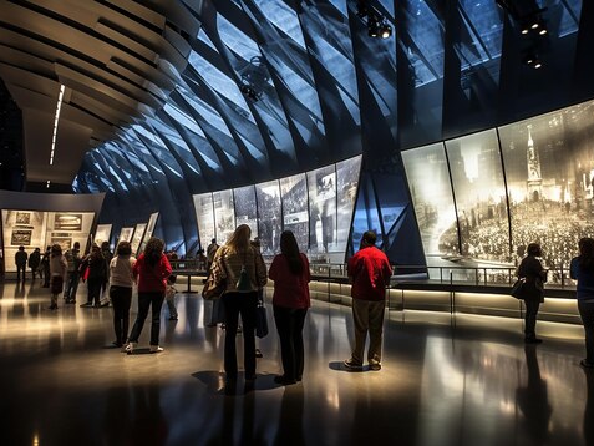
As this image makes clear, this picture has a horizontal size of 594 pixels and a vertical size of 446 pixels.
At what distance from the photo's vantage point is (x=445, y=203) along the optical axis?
1368 centimetres

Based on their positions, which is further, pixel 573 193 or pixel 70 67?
pixel 70 67

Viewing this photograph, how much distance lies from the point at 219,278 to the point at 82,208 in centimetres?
2138

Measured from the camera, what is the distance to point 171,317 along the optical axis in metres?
9.26

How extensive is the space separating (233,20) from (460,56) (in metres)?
7.75

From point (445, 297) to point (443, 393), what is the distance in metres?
7.02

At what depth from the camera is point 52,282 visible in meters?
10.2

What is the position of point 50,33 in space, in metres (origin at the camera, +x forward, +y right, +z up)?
(12.68, -7.02, 5.40)

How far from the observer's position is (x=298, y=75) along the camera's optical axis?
1714 centimetres

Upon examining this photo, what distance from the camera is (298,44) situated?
51.8 feet

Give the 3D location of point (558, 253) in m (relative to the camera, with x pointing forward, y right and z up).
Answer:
(11.06, 6.22, -0.73)

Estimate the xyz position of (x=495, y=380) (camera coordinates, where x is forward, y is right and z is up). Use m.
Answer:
(4.82, 2.06, -1.64)

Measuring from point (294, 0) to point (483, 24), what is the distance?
5.45 metres

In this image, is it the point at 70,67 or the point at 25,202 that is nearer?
the point at 70,67

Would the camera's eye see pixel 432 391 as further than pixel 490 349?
No

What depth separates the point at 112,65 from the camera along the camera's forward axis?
1450cm

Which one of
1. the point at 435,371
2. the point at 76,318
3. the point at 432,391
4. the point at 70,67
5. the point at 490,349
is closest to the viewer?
the point at 432,391

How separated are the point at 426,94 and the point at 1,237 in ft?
67.3

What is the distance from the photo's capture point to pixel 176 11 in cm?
1229

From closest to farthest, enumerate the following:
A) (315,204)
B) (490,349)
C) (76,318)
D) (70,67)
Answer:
1. (490,349)
2. (76,318)
3. (70,67)
4. (315,204)

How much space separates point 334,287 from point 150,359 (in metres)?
8.97

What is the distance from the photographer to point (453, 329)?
836 cm

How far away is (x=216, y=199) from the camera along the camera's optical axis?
27397 mm
